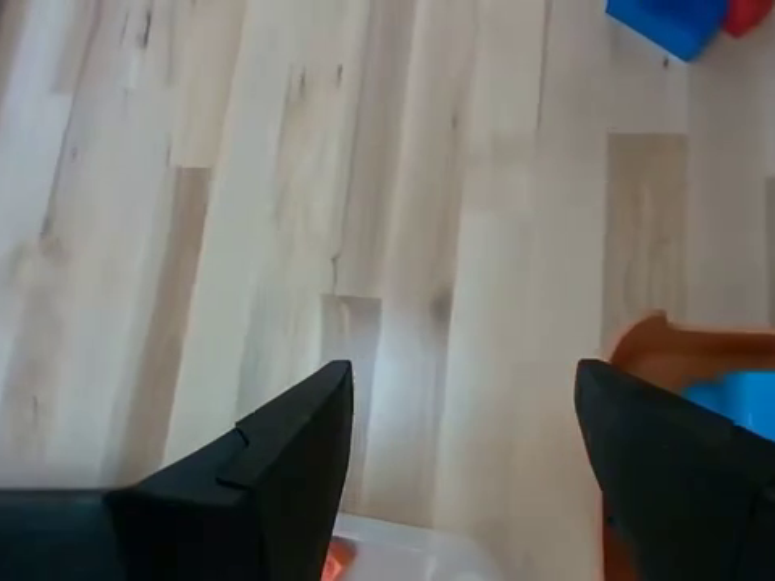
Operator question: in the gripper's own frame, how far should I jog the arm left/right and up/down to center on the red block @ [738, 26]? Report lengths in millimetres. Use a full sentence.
Aligning the claw with the red block @ [738, 26] in the gripper's frame takes 187 millimeters to the right and 102 millimeters up.
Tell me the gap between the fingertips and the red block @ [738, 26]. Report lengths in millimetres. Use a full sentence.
The gap from the gripper tips to the red block @ [738, 26] is around 335 millimeters.
